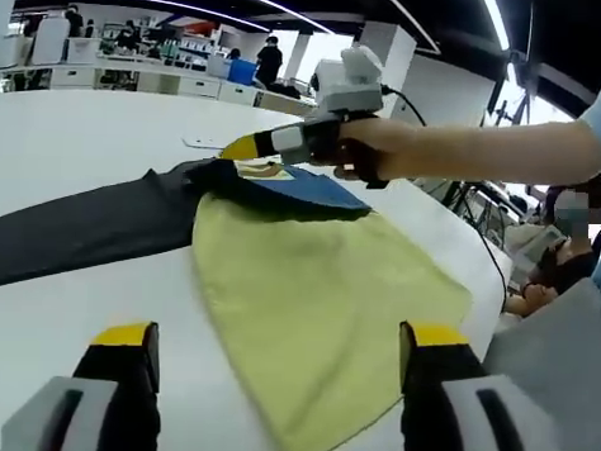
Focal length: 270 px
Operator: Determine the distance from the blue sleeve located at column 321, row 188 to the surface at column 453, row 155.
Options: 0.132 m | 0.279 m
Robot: 0.279 m
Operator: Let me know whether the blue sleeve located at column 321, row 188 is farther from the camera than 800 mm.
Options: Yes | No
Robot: No
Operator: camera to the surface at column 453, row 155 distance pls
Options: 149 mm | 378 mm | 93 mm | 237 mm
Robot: 237 mm
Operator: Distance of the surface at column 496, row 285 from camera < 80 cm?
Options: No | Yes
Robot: Yes
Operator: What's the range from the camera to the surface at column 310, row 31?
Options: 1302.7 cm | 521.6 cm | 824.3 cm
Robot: 521.6 cm
